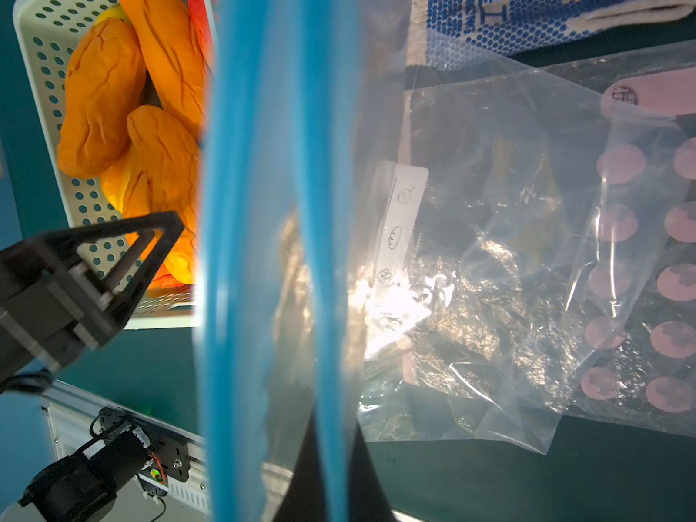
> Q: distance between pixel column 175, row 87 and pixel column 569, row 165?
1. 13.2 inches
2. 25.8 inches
1. 13.2 inches
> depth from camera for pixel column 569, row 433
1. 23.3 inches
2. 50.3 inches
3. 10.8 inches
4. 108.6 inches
3. 10.8 inches
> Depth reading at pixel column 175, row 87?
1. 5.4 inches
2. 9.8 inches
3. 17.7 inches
2. 9.8 inches
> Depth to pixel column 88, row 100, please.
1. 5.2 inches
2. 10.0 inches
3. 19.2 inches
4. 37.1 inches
2. 10.0 inches
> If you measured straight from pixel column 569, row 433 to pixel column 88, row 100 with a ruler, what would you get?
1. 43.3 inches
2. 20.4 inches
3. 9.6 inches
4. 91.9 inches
2. 20.4 inches
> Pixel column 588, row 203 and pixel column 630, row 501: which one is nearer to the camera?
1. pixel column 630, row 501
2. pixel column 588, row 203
2. pixel column 588, row 203
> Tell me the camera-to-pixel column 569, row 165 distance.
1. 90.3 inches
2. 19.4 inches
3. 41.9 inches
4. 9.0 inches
4. 9.0 inches
